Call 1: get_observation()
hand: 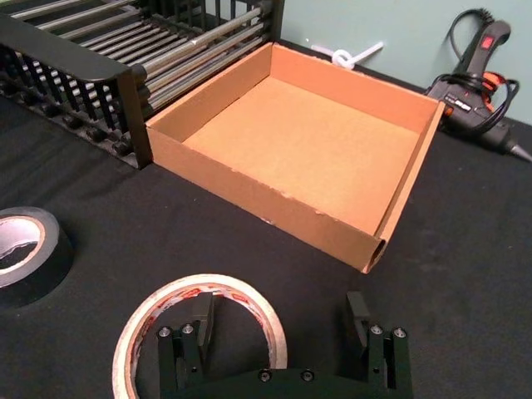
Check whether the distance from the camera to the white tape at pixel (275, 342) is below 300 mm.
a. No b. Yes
b

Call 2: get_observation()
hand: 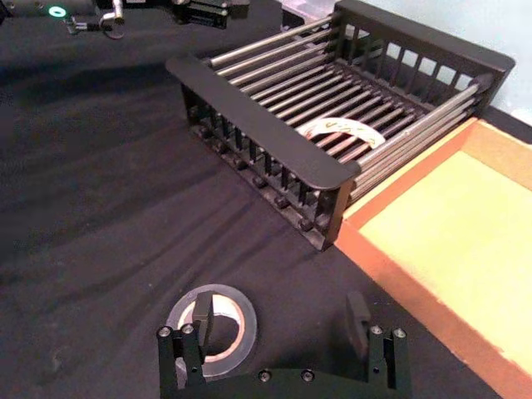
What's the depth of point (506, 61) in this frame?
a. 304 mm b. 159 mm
a

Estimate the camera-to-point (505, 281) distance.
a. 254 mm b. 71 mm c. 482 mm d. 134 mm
a

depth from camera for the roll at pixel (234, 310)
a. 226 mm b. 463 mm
a

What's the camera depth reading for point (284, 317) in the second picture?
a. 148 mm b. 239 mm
b

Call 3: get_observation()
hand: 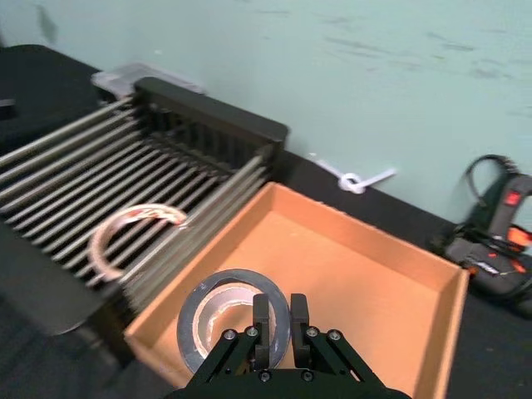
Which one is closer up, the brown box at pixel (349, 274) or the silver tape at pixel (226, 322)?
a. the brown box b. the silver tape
b

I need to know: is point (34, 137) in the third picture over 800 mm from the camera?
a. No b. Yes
a

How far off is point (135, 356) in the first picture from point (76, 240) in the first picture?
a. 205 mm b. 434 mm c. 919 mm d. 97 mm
d

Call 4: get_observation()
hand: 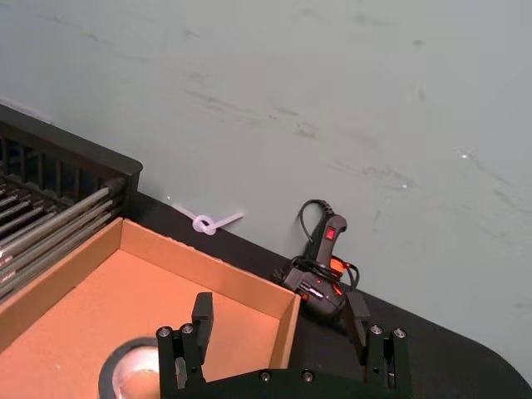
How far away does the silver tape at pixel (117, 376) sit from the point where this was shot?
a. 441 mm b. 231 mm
b

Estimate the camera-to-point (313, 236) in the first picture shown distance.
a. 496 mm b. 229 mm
b

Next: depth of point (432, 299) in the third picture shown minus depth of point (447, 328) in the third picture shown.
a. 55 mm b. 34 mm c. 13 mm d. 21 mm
a

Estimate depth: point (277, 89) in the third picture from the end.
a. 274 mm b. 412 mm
b

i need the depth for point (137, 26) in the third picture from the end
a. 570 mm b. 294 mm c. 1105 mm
a

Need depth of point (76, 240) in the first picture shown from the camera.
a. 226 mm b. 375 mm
a

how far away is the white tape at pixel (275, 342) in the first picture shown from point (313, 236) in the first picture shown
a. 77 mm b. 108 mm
a

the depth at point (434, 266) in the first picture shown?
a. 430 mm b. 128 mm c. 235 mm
c

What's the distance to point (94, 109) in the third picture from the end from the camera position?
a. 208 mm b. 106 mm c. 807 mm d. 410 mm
d

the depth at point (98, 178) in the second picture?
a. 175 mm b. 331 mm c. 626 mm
b

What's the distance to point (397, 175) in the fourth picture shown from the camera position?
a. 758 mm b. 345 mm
b

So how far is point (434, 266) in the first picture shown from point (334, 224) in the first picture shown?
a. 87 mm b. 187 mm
a

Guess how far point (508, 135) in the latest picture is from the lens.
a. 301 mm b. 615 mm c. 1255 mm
a

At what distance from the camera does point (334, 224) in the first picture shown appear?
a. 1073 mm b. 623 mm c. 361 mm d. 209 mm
d

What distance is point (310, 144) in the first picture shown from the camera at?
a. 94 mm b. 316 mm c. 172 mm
b

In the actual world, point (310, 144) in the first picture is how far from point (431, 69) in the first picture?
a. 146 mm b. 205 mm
b

